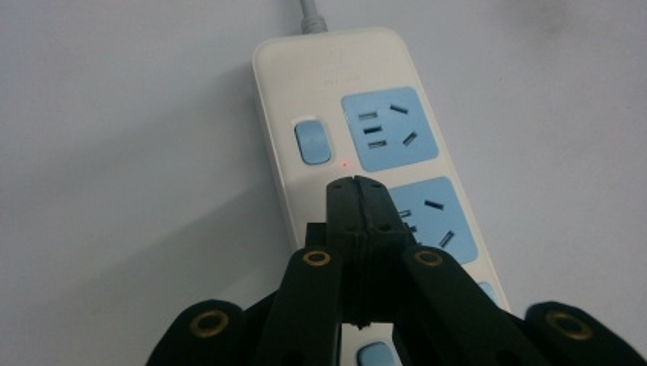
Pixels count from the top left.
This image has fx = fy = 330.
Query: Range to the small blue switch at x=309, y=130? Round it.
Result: It's about 5 inches away.
